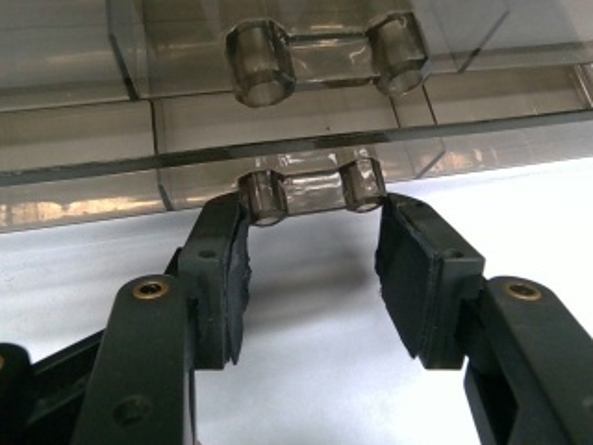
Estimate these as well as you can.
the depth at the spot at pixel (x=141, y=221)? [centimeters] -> 10.9 cm
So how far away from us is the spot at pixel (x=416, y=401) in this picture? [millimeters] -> 106 mm
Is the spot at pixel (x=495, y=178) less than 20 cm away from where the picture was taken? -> yes
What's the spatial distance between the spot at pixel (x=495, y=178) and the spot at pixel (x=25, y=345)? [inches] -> 5.6 in
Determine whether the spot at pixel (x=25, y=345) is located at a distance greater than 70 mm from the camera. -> yes
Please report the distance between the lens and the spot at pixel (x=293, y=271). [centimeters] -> 11.1 cm
